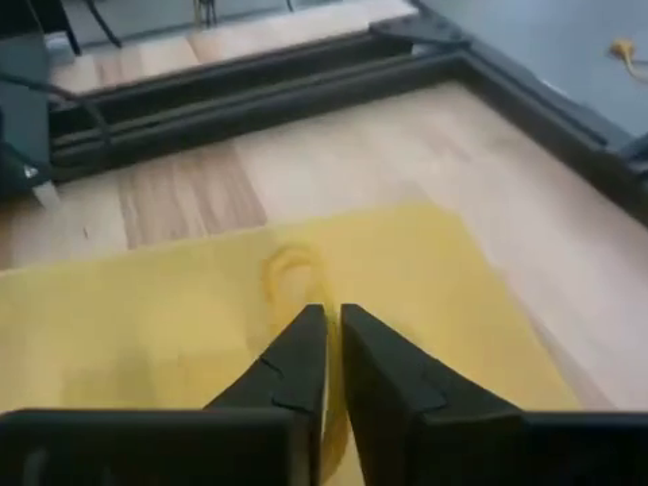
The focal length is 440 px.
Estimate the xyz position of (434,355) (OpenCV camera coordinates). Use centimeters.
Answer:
(4.8, 4.9, 19.6)

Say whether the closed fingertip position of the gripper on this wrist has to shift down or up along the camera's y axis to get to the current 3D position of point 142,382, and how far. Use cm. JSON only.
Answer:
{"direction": "down", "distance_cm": 4.2}

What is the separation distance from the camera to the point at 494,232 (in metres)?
0.25

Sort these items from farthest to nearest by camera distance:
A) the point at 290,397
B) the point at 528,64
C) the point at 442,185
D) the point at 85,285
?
the point at 528,64 > the point at 442,185 > the point at 85,285 > the point at 290,397

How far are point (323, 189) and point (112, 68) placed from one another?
0.772ft

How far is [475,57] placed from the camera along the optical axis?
0.34m

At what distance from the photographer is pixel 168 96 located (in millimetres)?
311

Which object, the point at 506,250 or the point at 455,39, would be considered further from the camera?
the point at 455,39

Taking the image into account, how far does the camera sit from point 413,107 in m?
0.33

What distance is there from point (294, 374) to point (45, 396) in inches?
6.41

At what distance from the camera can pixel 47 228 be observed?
24.3 centimetres

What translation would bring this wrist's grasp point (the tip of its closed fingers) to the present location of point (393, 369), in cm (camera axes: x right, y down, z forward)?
(0.9, 0.1, -3.7)

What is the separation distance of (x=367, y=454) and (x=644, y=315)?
194 millimetres

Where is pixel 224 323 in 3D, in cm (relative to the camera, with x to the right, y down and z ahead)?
(-4.7, 3.8, 20.5)

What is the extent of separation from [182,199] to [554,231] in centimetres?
21.3

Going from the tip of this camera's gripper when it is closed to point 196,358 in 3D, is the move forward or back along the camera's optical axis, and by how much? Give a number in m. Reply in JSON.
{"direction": "forward", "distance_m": 0.084}

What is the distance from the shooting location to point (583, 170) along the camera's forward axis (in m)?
0.28

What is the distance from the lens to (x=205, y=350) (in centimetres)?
19.6

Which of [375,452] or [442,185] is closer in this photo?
[375,452]

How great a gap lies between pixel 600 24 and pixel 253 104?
2.74 meters

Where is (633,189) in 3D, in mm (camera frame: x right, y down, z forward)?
(173, -30, 258)

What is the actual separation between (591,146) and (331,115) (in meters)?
0.17

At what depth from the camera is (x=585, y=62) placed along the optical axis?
6.949 feet

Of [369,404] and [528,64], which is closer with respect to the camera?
[369,404]

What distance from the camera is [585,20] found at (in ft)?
7.87

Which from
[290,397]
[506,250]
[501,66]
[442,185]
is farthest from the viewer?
[501,66]

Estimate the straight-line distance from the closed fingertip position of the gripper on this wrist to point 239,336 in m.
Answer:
0.10
